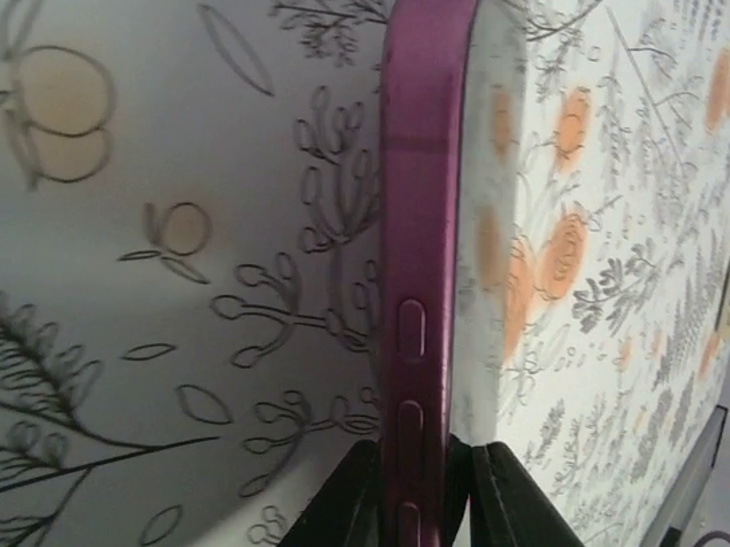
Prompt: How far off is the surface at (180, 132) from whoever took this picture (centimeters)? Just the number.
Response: 7.1

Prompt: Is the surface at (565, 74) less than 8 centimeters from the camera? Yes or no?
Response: no

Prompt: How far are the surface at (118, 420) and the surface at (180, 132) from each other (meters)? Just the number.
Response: 0.036

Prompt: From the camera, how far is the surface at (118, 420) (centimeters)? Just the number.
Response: 7.5

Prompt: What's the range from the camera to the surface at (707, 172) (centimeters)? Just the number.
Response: 29.0

